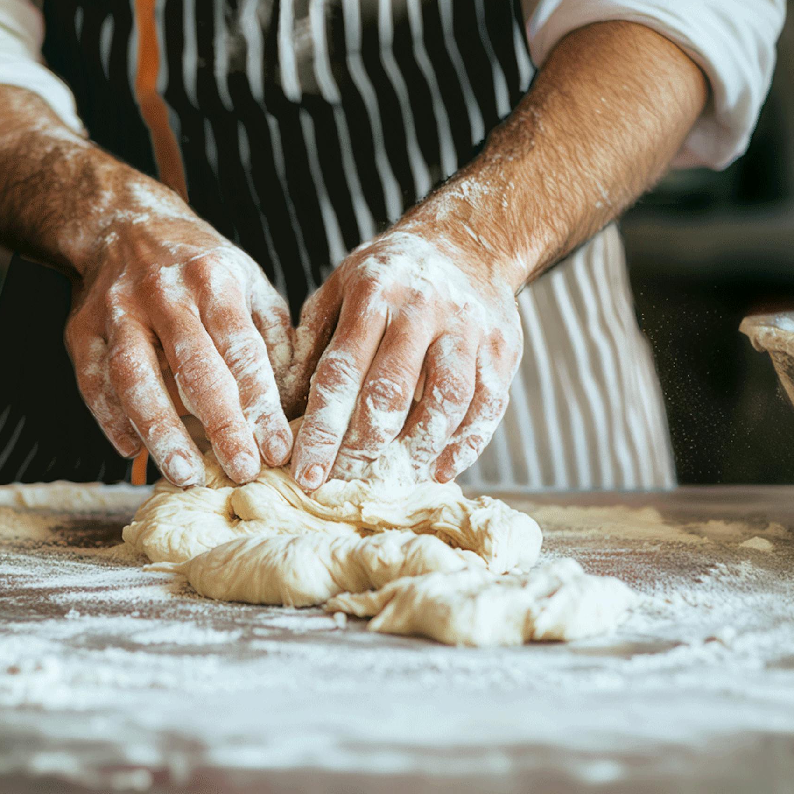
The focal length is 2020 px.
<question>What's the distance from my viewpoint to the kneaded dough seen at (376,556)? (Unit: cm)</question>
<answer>It's about 99 cm away.</answer>
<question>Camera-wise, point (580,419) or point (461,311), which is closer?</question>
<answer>Point (461,311).</answer>
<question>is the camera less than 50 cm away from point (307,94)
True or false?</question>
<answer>False.</answer>
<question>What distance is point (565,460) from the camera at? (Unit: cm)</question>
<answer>Maybe 135 cm.</answer>
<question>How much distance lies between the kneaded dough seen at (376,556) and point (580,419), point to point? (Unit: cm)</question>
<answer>39 cm</answer>
